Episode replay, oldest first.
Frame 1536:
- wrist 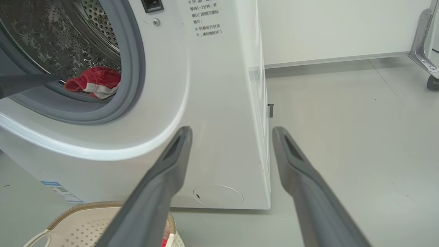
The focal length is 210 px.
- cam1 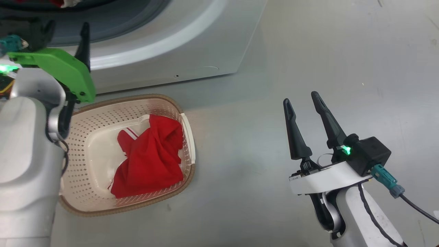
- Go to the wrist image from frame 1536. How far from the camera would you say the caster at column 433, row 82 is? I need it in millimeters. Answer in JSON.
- {"answer_mm": 630}
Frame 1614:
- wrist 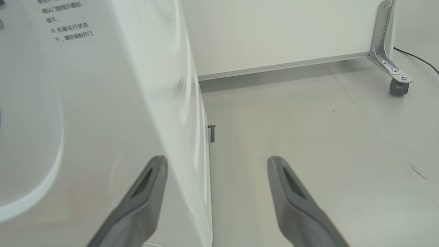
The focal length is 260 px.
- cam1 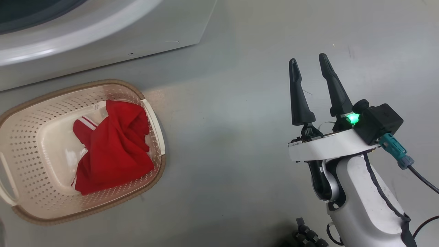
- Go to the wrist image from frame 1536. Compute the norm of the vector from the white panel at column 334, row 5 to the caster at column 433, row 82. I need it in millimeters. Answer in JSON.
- {"answer_mm": 418}
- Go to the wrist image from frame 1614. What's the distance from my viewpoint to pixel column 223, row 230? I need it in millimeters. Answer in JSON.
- {"answer_mm": 485}
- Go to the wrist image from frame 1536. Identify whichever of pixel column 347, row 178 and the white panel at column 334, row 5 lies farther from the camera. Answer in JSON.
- {"answer": "white panel at column 334, row 5"}
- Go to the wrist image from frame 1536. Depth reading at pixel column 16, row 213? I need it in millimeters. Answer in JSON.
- {"answer_mm": 635}
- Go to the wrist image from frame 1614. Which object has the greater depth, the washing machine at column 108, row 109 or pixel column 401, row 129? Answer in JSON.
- {"answer": "pixel column 401, row 129"}
